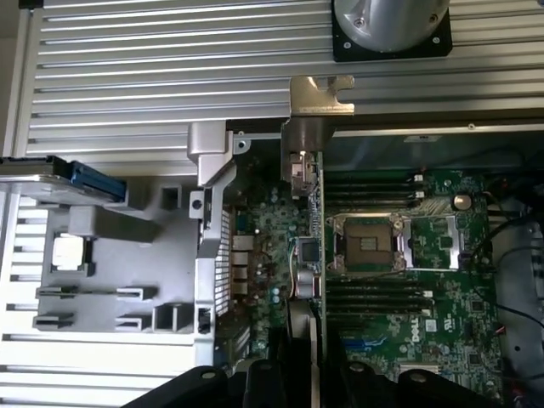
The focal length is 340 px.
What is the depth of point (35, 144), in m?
0.499
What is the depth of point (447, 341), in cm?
38.1
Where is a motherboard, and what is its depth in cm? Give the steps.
Position in the image: (399, 293)
Endpoints: (246, 287), (494, 283)
Apparent size = sqrt((494 - 246)^2 + (287 - 283)^2) = 248 px
Real size ≈ 29.1 cm
Depth = focal length * real size / apparent size = 340 * 29.1 / 248 = 39.9 cm
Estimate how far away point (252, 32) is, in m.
0.494
